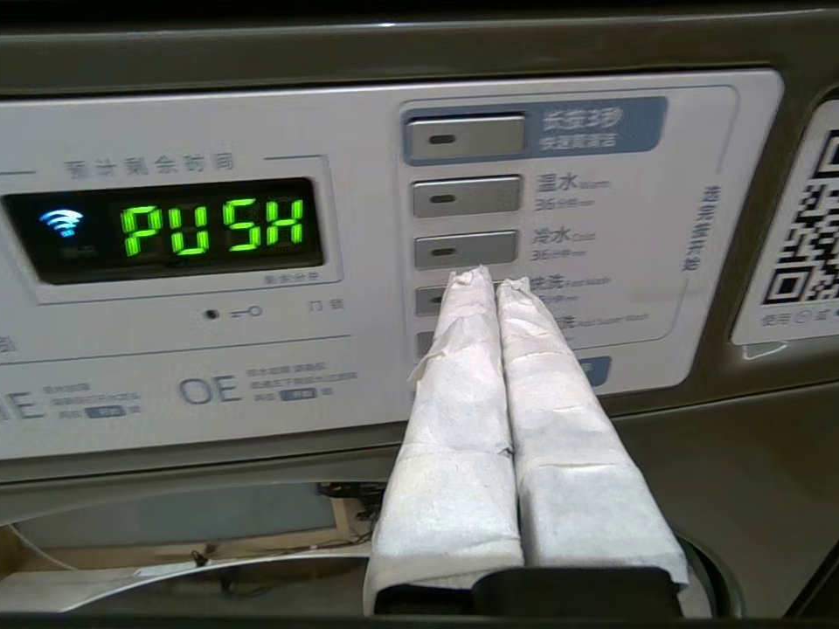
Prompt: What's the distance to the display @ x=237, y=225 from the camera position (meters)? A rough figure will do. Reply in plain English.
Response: Along the camera's viewing axis, the display @ x=237, y=225 is 0.14 meters out.

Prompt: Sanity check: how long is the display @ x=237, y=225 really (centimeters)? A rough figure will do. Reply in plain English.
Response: The real-world length of the display @ x=237, y=225 comes to approximately 7 centimeters.

